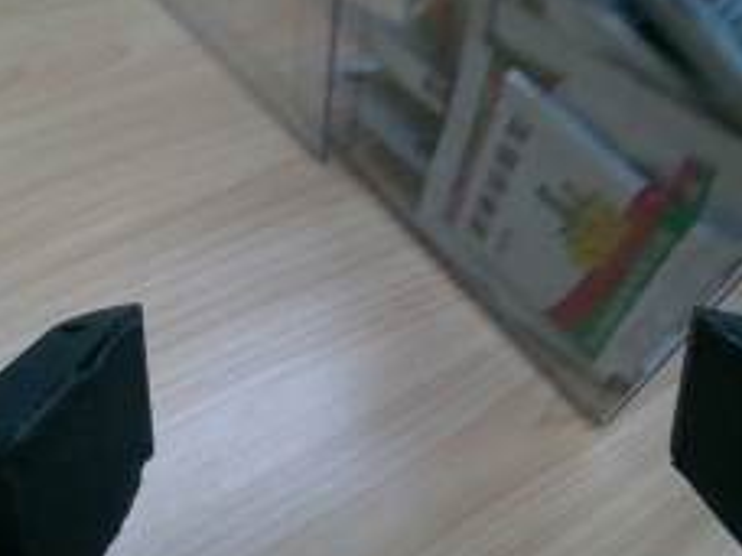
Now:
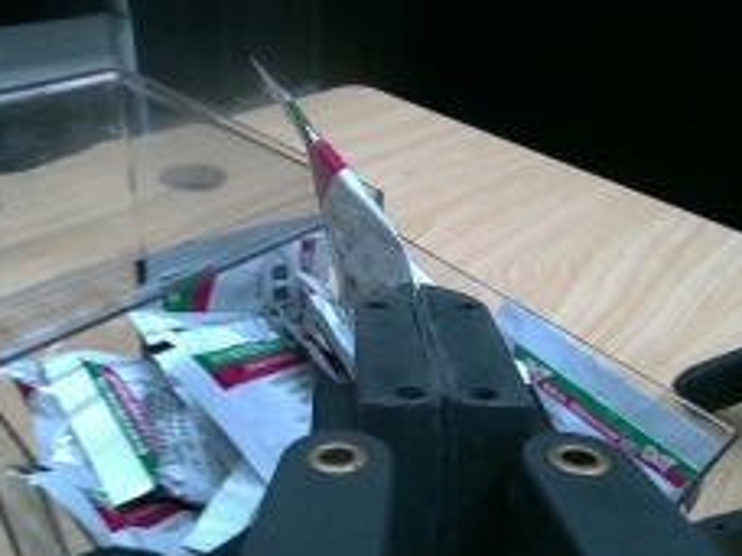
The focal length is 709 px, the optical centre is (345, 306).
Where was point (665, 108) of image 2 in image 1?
out of view
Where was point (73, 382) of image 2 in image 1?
out of view
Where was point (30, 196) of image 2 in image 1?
out of view
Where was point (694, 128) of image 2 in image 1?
out of view
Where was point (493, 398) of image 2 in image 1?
on the gripper
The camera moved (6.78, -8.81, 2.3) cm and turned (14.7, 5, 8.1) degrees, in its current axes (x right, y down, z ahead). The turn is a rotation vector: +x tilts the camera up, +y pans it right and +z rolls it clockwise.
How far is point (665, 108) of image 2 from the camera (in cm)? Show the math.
Match in image 1: out of view, so can't triangulate
Depth ≈ 99.6 cm
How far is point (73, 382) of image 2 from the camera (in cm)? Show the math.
Match in image 1: out of view, so can't triangulate
Depth ≈ 20.1 cm
